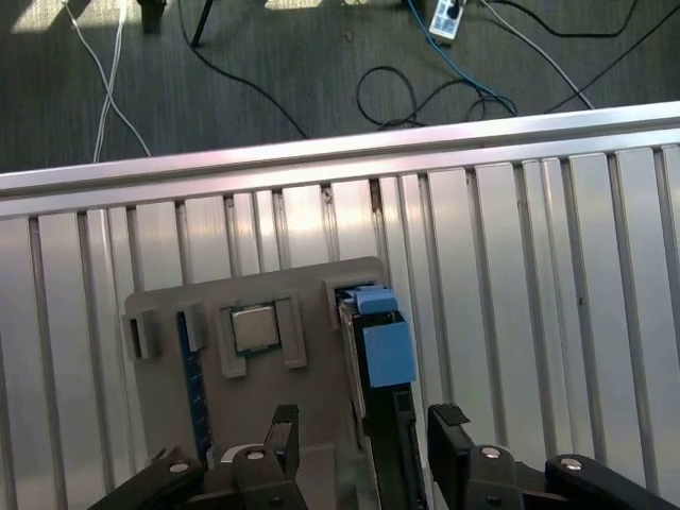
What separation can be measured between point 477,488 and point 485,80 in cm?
130.9

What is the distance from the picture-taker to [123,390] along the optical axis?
0.339 metres

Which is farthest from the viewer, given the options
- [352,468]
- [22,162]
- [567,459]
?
[22,162]

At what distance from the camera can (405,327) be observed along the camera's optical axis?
185 millimetres

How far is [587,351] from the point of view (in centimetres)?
34.8

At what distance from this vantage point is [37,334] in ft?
1.111

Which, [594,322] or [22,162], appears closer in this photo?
[594,322]

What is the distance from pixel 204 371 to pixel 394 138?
9.50 inches

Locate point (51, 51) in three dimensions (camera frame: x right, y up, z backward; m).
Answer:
(-0.817, 0.595, -1.191)

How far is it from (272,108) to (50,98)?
636 mm

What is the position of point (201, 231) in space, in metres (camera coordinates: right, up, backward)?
(-0.111, 0.023, -0.343)

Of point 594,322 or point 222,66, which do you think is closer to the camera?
point 594,322

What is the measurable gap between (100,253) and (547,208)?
0.371m

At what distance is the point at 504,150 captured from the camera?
34.7 cm

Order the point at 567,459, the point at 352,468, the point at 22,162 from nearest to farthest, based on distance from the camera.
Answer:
the point at 567,459 → the point at 352,468 → the point at 22,162

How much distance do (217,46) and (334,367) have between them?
1.158 m

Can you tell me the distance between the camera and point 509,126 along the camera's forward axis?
0.347 metres

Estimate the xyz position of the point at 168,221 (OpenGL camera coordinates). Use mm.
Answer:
(-138, 31, -343)

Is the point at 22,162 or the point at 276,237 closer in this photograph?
the point at 276,237

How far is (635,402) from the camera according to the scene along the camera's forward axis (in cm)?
34.7

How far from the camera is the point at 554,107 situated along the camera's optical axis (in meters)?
1.212

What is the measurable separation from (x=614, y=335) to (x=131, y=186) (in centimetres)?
41.9

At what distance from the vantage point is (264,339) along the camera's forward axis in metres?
0.325
